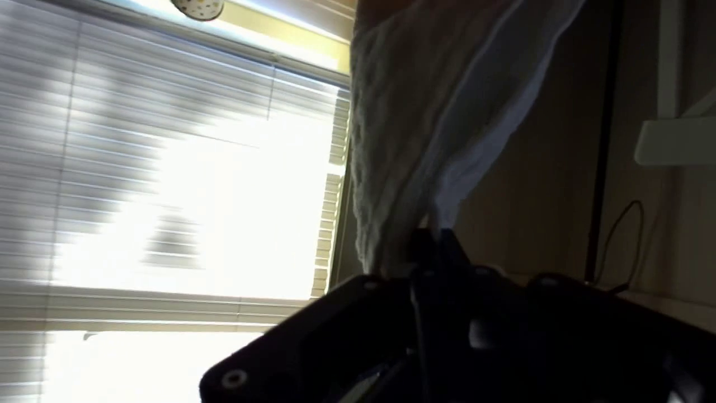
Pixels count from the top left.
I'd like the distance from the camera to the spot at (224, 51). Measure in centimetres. 73.8 centimeters.
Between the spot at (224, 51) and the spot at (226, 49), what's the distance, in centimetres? 0.4 centimeters.
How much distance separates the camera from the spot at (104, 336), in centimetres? 71.1 centimeters.
